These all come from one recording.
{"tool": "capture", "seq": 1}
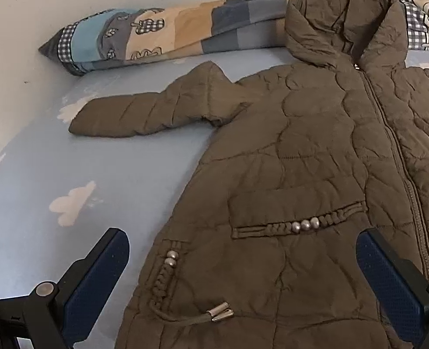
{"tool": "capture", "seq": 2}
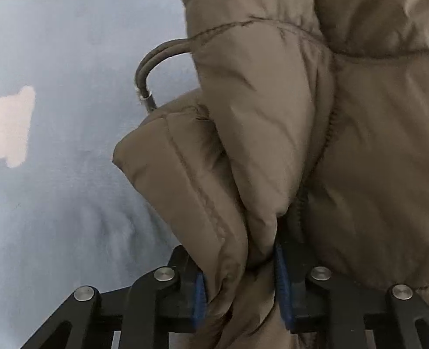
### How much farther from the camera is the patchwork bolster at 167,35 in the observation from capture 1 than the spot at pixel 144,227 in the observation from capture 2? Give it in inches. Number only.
19.4

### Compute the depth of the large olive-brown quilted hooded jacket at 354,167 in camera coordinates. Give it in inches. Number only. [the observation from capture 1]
10.4

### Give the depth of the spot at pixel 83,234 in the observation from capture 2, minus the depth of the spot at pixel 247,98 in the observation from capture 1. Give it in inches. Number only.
-8.5

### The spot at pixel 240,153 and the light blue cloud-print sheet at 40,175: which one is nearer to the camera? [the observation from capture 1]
spot at pixel 240,153

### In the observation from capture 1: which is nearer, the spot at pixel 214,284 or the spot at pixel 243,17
spot at pixel 214,284

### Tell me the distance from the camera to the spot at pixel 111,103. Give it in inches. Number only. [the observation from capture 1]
21.7

